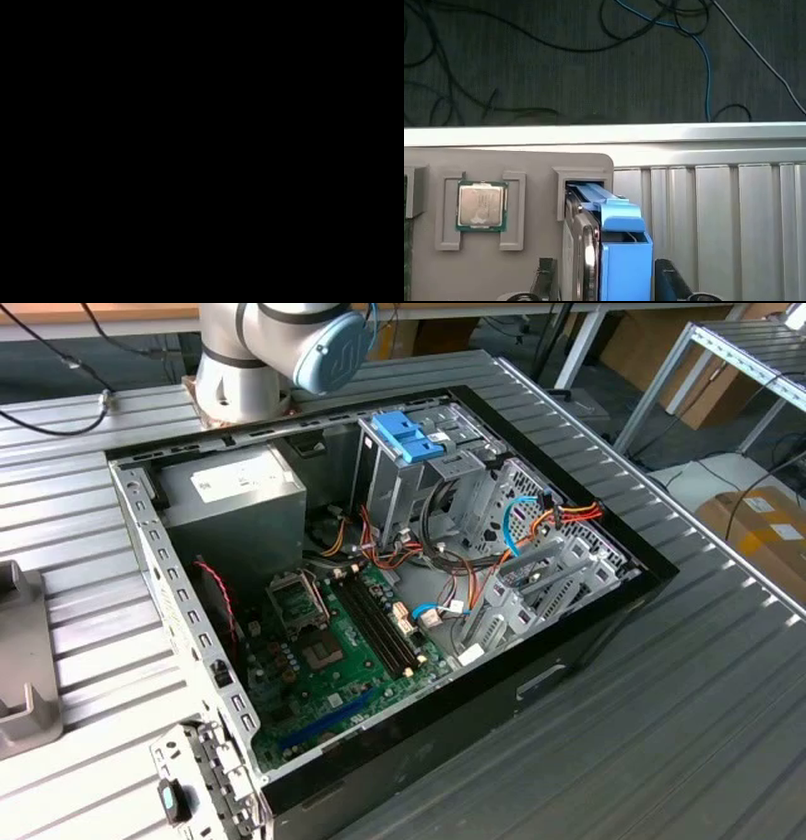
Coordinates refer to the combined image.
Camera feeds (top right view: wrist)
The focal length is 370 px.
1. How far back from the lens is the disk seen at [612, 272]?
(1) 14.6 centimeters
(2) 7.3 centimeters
1
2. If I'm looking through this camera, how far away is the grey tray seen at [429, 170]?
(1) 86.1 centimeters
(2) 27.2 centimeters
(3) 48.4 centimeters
2
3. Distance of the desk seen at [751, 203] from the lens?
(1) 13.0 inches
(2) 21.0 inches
1
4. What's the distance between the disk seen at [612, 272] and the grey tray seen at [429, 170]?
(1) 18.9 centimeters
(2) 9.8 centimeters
1
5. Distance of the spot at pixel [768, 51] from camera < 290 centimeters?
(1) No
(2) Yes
2
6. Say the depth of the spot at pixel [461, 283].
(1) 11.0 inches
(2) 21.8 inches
1
